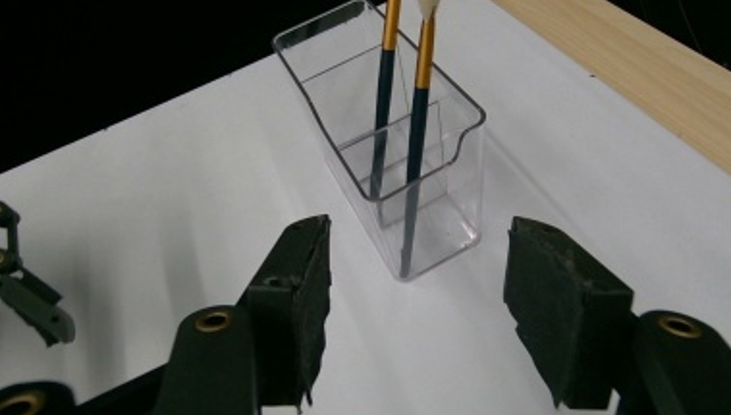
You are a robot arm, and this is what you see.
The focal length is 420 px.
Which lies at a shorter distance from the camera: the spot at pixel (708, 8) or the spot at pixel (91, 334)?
The spot at pixel (91, 334)

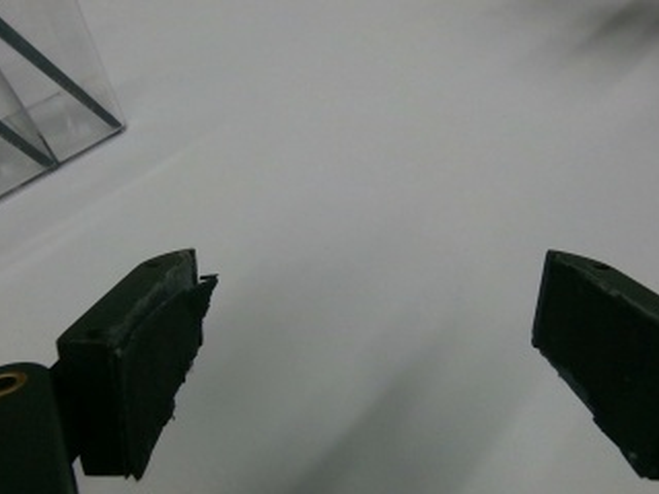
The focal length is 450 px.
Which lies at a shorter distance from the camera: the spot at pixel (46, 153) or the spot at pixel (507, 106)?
The spot at pixel (46, 153)

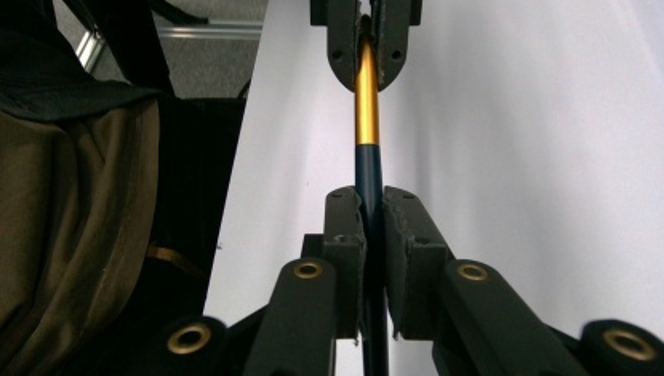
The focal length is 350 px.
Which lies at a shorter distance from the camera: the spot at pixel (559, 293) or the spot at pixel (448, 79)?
The spot at pixel (559, 293)

